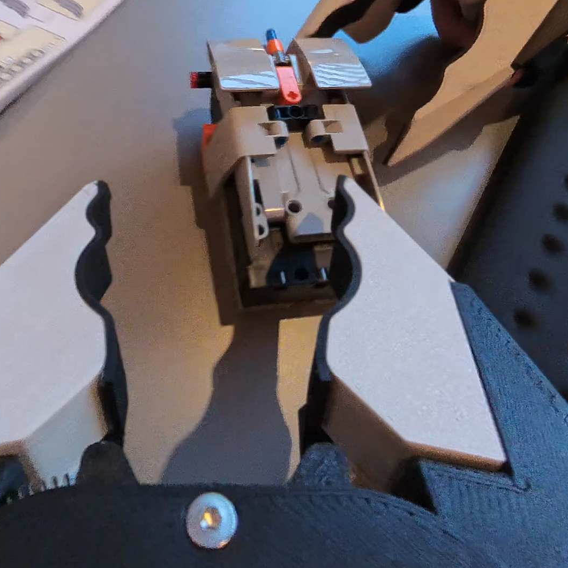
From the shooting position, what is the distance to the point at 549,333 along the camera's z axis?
0.637 feet

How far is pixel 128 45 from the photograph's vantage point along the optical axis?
0.227m

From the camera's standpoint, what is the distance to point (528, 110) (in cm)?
26.7

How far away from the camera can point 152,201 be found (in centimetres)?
19.7

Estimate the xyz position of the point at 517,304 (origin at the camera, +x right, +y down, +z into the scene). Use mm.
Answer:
(94, 6, 196)

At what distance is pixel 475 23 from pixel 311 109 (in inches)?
5.62

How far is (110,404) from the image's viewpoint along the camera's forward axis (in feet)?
0.243

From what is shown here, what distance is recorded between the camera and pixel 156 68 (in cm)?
22.5

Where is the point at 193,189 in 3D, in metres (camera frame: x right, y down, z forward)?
(-0.045, -0.047, 0.204)

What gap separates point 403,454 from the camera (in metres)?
0.068

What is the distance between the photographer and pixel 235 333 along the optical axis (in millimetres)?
186

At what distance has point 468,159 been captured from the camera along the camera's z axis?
0.250m

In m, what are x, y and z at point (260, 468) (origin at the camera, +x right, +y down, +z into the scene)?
(-0.011, 0.066, 0.171)

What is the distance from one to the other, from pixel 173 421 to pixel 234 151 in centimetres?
10.6
